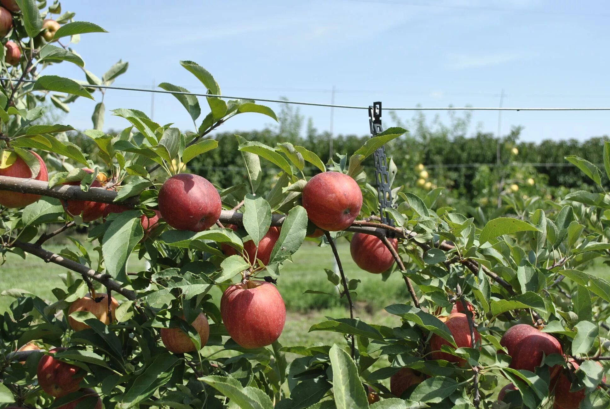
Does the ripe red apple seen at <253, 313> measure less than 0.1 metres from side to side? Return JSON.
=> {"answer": true}
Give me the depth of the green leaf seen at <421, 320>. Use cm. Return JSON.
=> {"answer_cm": 84.5}
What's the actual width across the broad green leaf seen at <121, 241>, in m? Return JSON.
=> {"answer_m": 0.037}
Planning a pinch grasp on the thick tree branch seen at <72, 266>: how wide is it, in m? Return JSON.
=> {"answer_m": 0.011}
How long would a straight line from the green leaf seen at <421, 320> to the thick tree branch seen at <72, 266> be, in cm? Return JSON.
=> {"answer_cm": 48.1}
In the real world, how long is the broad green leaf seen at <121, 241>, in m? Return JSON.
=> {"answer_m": 0.075}
